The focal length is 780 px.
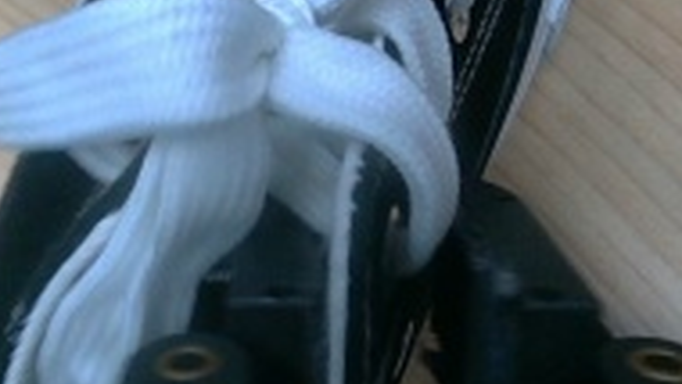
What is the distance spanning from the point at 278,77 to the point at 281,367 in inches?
1.18

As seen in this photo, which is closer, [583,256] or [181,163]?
[181,163]

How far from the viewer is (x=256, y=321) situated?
0.256ft

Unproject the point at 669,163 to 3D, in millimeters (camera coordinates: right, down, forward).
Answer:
(68, -6, 165)

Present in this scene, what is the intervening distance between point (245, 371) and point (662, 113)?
12.8 centimetres

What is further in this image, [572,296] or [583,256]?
[583,256]

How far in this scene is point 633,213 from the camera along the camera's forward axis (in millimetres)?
161

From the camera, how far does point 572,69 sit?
0.172 meters

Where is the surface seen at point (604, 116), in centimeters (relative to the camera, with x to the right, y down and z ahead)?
(5.6, -1.6, 16.8)

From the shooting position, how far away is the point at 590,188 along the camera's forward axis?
0.535 ft

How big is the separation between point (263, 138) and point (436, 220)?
0.072 ft

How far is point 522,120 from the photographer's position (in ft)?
0.550

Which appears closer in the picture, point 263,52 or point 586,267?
point 263,52

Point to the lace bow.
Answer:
[206,66]

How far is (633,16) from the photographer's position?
176 mm

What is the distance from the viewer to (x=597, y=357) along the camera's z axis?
0.075 meters

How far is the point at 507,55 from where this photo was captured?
13.3 centimetres

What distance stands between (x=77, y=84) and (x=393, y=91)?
0.033m
